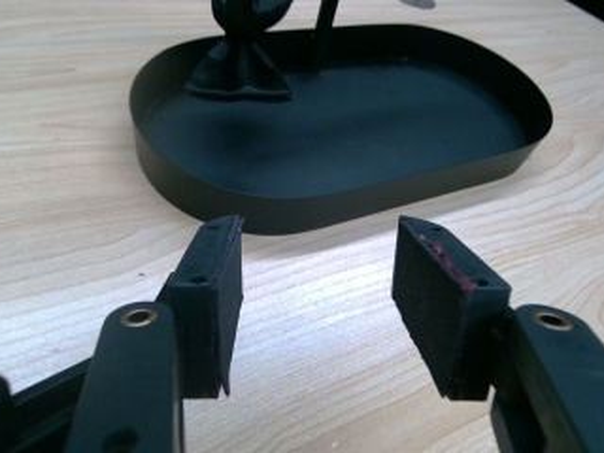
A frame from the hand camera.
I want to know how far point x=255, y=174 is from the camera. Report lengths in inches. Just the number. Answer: 9.5
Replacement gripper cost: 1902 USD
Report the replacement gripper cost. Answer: 1902 USD
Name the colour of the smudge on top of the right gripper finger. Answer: The smudge is dark pinkish red.
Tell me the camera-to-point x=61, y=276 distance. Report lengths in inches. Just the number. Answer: 7.0
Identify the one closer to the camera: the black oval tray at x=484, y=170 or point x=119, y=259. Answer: point x=119, y=259
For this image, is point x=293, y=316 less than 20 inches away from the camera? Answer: Yes.
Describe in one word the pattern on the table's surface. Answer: Woodgrain
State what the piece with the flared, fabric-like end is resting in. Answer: The oval tray
